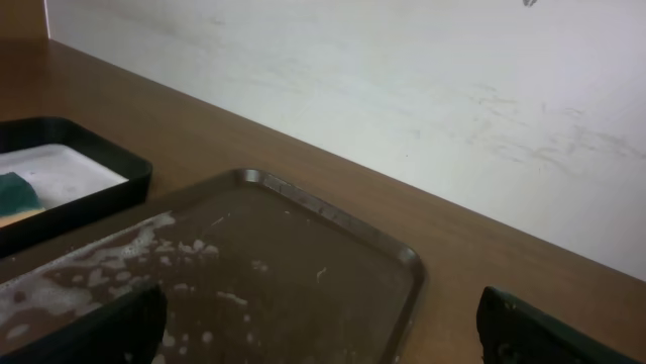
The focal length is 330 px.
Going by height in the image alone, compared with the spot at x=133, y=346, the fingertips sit higher.
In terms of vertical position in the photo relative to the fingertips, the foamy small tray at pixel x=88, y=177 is further up.
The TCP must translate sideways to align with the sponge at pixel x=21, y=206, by 27.3 cm left.
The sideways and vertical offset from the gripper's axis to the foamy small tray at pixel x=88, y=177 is 28.4 cm left and 8.9 cm down.
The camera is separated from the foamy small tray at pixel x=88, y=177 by 39.4 cm.
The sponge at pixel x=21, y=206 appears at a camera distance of 29.5 cm.
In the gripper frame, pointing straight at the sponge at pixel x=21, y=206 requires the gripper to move down.
